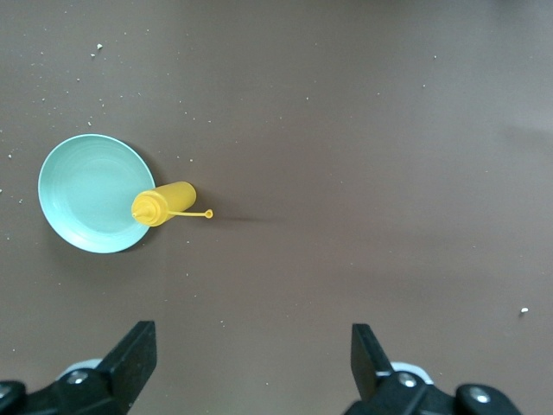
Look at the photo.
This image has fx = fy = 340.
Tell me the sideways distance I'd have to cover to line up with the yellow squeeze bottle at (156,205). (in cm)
14.2 to the left
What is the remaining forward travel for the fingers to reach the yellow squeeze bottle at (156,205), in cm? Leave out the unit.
26.8
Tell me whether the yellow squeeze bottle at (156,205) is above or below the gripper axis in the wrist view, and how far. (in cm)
3.4 up
